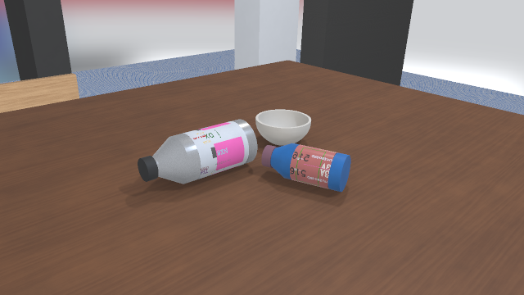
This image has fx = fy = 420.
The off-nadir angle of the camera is 66 deg.
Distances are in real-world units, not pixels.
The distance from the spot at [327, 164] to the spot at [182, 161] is 18 cm.
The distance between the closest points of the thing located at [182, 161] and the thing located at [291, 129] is 6 cm.
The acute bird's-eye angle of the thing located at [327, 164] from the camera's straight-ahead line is 64 deg.
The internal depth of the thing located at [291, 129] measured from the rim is 4 cm.
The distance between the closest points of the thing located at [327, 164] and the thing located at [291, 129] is 6 cm.
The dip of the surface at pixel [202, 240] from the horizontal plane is 0 deg.
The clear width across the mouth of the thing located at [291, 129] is 8 cm.
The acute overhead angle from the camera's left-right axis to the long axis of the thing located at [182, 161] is 40 deg.
